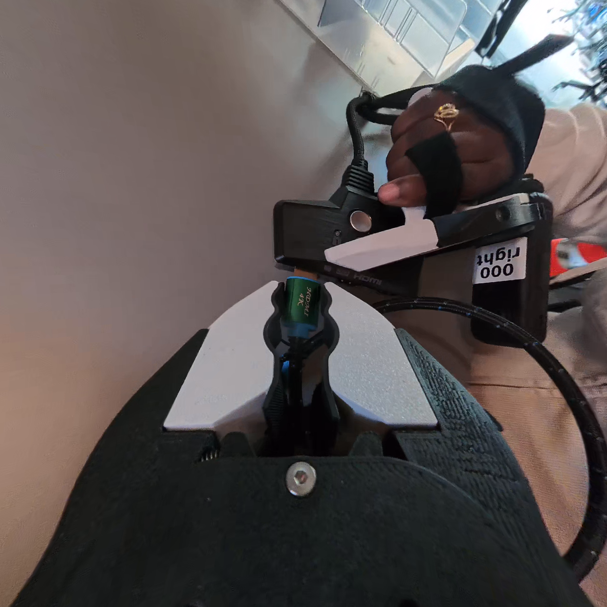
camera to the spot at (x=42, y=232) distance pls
142mm

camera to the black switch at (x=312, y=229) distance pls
142mm

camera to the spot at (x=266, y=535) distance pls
42mm

